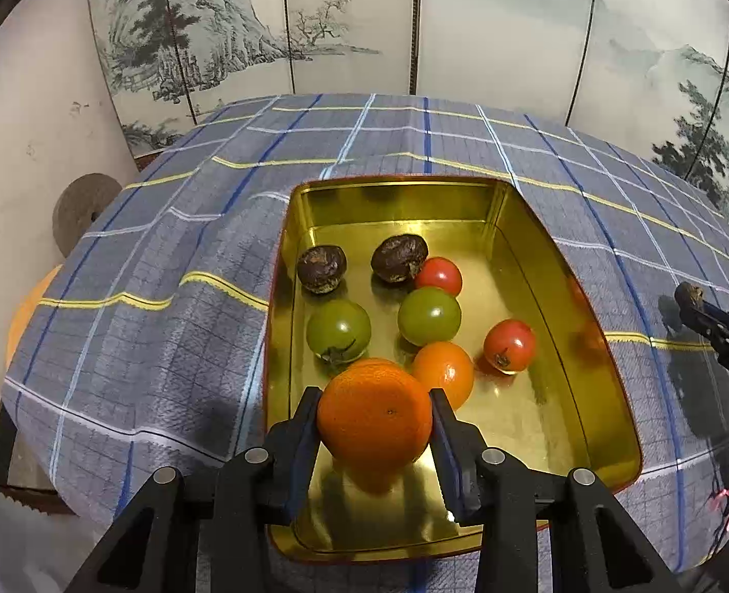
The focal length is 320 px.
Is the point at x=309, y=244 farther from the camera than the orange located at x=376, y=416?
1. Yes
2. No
1.

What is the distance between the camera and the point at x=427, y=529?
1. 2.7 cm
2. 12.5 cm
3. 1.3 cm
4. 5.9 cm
2.

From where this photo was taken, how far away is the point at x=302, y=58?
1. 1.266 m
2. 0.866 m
2.

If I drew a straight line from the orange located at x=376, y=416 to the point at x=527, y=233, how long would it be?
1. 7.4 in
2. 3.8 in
1.

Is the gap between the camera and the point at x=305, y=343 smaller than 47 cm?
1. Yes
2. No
1.

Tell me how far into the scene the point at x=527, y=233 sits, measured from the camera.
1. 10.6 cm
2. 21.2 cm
2.

